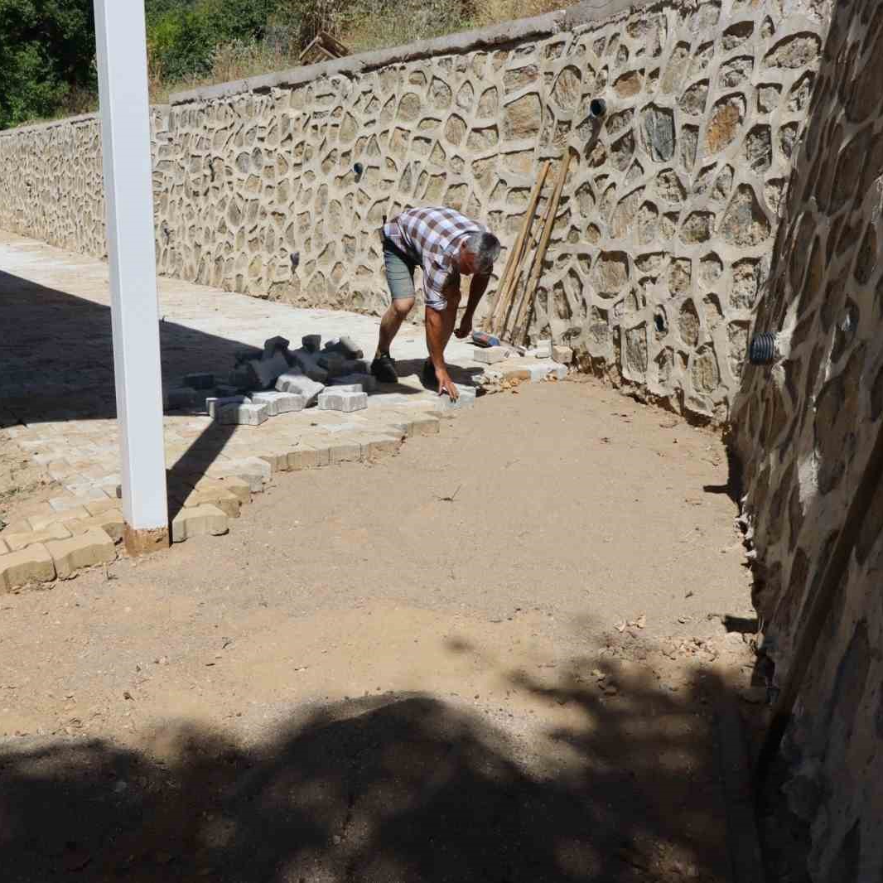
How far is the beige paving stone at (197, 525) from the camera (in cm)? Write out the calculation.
Endpoints: (171, 528), (230, 518)
True size ≈ 26.2 cm
Apparent size = √((230 - 171)² + (528 - 518)²) = 60 px
Focal length ≈ 940 px
Distance from the camera = focal length × true size / apparent size = 940 × 26.2 / 60 = 410.5 cm
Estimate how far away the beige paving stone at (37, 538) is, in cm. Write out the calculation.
Endpoints: (6, 544), (68, 528)
True size ≈ 26.8 cm
Apparent size = √((68 - 6)² + (544 - 528)²) = 64 px
Distance from the camera = focal length × true size / apparent size = 940 × 26.8 / 64 = 393.6 cm
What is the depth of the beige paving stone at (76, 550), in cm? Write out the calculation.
Endpoints: (52, 562), (113, 541)
True size ≈ 26.4 cm
Apparent size = √((113 - 52)² + (562 - 541)²) = 65 px
Distance from the camera = focal length × true size / apparent size = 940 × 26.4 / 65 = 381.8 cm
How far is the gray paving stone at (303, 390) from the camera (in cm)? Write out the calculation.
Endpoints: (278, 377), (318, 397)
True size ≈ 28.6 cm
Apparent size = √((318 - 278)² + (397 - 377)²) = 45 px
Distance from the camera = focal length × true size / apparent size = 940 × 28.6 / 45 = 597.4 cm
